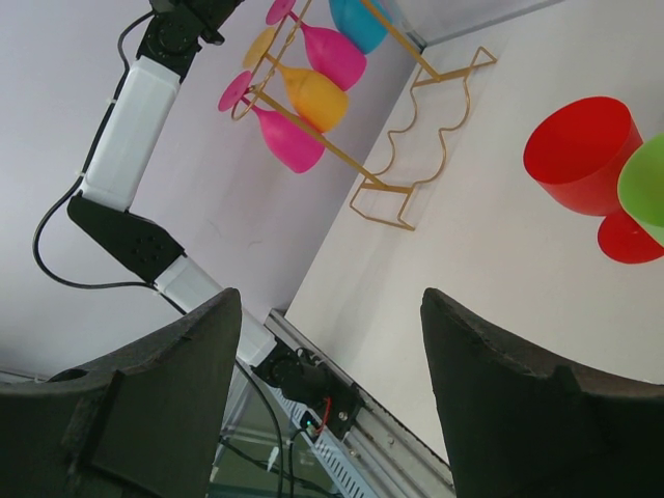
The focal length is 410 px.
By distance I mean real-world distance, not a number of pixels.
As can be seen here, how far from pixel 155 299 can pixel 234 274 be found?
0.560ft

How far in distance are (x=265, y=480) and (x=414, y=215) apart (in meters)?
0.784

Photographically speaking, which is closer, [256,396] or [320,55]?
[320,55]

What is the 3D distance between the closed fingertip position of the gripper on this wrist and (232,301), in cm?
3.6

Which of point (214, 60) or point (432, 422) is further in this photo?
point (214, 60)

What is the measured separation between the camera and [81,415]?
0.054 metres

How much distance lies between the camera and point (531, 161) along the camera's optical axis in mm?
359

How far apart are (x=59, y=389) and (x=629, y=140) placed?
14.28 inches

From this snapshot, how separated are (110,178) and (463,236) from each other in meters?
0.476

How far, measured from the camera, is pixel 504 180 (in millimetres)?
586

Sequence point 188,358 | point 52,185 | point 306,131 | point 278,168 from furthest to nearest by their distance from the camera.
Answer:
point 278,168
point 52,185
point 306,131
point 188,358

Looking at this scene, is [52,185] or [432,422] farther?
[52,185]

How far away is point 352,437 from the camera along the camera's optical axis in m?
0.596

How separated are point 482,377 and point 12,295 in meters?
0.866

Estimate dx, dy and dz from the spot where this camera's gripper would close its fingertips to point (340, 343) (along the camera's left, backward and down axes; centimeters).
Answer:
(-1.2, -56.3, 15.0)

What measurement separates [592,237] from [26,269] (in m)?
0.877

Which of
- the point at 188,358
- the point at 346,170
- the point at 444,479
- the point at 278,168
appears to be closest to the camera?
the point at 188,358

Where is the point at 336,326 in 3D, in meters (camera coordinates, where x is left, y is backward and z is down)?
(-0.002, -0.741, 0.142)

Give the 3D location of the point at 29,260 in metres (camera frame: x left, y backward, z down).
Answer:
(0.542, -0.711, 0.022)

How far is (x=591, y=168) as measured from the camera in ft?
1.208

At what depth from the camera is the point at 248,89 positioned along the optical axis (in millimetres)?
578

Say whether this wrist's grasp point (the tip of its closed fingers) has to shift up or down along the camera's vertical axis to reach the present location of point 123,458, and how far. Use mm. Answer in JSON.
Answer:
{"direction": "down", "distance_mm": 17}

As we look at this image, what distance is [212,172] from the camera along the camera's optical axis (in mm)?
834

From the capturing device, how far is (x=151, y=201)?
791mm

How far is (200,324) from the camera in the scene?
0.105 metres

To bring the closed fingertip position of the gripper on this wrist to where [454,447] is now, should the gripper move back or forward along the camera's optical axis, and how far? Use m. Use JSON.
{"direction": "back", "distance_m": 0.041}

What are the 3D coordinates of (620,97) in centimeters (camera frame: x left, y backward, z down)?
(-35.6, -50.0, -18.9)
